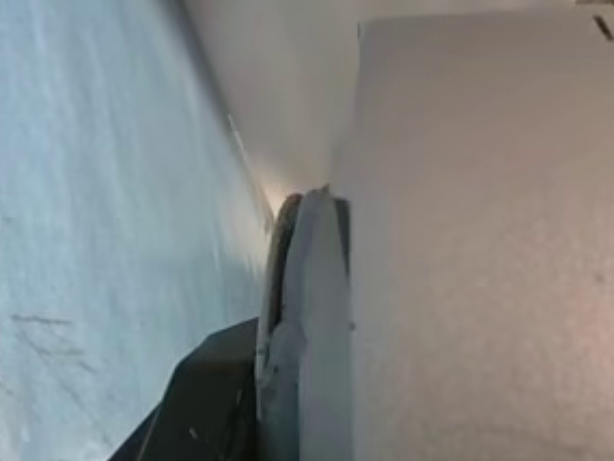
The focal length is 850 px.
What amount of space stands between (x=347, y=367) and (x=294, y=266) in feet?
0.041

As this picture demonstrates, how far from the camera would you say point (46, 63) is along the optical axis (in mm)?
362

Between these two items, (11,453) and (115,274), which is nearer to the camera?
(11,453)

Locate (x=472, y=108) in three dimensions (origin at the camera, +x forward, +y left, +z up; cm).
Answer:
(7.7, -1.5, 1.1)

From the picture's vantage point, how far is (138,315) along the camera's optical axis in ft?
1.287

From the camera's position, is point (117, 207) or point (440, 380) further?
point (117, 207)

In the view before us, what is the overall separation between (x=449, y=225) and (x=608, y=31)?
32mm

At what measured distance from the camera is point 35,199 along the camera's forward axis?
0.314m

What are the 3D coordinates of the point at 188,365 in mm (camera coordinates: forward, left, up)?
(84, 11, -13)

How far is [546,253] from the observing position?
68 millimetres

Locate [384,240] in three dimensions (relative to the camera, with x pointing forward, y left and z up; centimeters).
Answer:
(7.0, -0.7, -0.1)

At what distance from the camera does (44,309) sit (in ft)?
0.963

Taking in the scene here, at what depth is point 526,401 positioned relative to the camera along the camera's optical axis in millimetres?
63

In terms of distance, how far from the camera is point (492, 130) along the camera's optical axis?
7.5 centimetres

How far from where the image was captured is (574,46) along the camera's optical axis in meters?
0.083

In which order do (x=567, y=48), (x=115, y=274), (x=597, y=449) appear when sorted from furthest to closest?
(x=115, y=274)
(x=567, y=48)
(x=597, y=449)

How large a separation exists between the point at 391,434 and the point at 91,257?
0.305 m

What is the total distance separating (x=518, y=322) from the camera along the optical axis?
0.214 ft

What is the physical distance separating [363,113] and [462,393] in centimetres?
2.9

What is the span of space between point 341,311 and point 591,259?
0.83 inches

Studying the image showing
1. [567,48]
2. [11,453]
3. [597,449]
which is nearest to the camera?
[597,449]
